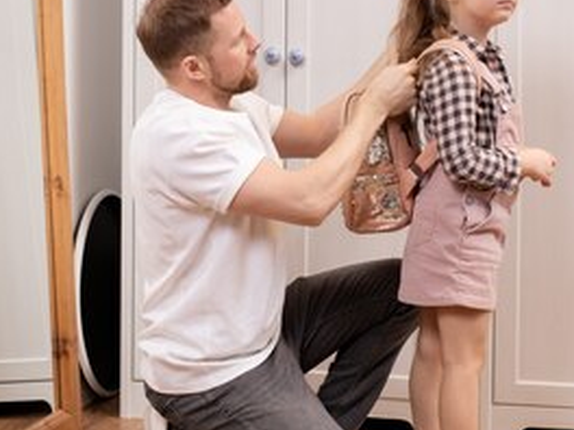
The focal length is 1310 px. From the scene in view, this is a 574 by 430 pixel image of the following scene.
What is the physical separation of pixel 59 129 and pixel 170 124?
2.54ft

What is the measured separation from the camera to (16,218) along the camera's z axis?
285 cm

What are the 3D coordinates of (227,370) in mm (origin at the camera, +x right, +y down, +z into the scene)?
(-111, 285, 2434)

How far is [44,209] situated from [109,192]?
0.53m

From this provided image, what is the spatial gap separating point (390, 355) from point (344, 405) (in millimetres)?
139

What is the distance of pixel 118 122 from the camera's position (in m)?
3.74

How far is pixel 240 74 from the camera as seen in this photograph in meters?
2.43

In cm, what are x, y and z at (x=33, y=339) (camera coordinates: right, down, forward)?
(-56, 28, 290)

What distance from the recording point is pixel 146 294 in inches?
99.4

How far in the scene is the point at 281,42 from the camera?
3.21 meters

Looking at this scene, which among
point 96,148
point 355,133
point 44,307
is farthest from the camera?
point 96,148

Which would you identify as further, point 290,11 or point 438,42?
point 290,11

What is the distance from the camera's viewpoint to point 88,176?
3.50 m

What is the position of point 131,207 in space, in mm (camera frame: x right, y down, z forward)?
(-391, -18, 3288)

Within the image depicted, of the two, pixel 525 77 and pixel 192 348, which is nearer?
pixel 192 348

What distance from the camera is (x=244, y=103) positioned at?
2.62 metres

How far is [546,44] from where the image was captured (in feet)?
10.2

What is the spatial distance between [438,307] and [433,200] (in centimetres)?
20

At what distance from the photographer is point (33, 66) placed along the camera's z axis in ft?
9.78

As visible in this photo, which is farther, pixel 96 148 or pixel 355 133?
pixel 96 148

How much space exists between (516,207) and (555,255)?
141 mm

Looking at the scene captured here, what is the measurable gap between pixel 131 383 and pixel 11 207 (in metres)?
0.70

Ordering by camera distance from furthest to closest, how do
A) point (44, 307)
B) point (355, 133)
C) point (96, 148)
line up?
point (96, 148) > point (44, 307) > point (355, 133)
